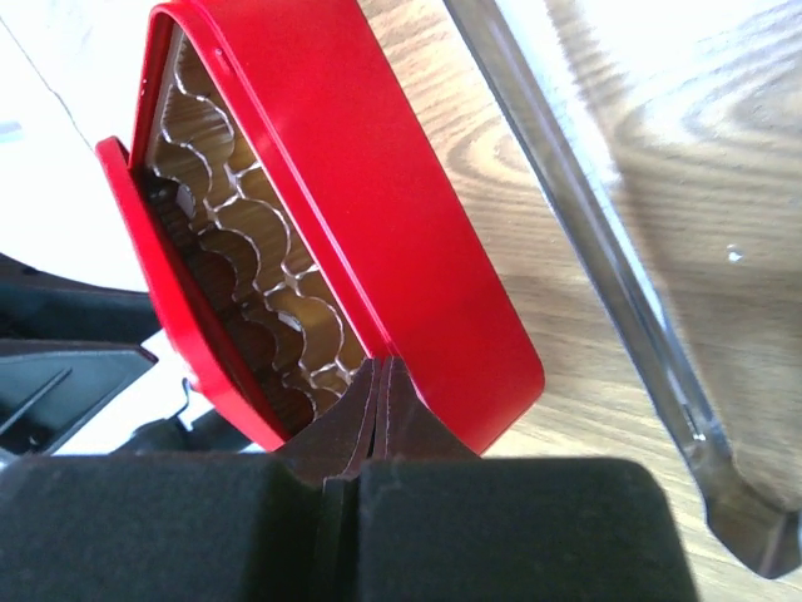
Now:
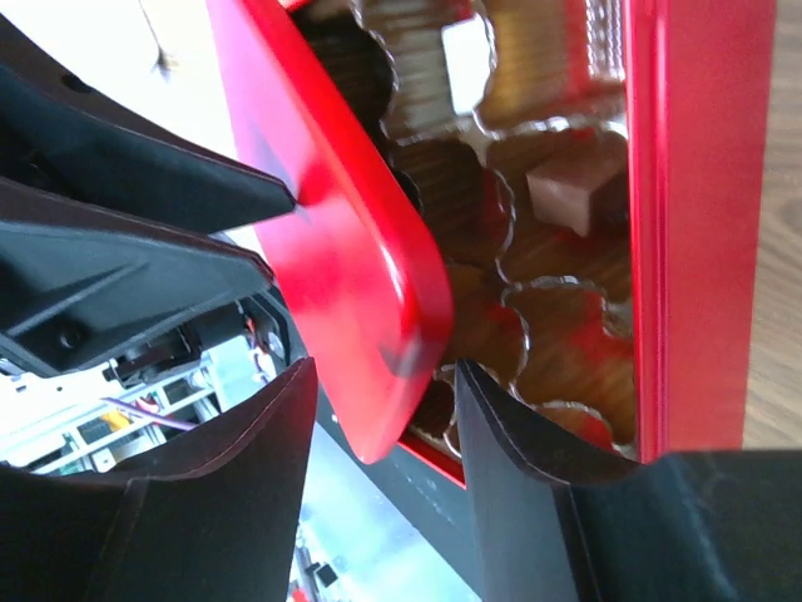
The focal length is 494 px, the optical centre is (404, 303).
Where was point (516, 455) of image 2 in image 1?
on the gripper
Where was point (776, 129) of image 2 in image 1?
[420, 114]
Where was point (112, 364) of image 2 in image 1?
hidden
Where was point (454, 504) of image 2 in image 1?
hidden
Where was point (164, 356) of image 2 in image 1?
hidden
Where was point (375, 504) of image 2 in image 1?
hidden
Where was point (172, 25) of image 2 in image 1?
hidden
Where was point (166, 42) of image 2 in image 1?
hidden
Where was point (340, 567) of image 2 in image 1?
out of view
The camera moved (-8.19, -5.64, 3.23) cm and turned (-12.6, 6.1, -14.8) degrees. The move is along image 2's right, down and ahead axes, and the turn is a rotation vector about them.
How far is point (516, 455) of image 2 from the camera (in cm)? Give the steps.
In image 1: it moves with the camera, so can't triangulate
Depth ≈ 7.5 cm
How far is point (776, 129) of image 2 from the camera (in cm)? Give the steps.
In image 1: (420, 114)
Lens distortion: small
With the camera's turn undone = (420, 114) rotated by (12.6, -6.1, 14.8) degrees = (435, -17)
Shift in x = 435 − 776 = -341 px
Pixels from centre = 435 − 404 = 31 px
Depth = (focal length × move right − pixels from centre × move ahead) / shift = (494 × (-8.19) − 31 × 3.23) / (-341) = (-4045.86 − 100.13) / (-341) = -4145.99 / (-341) = 12.2 cm
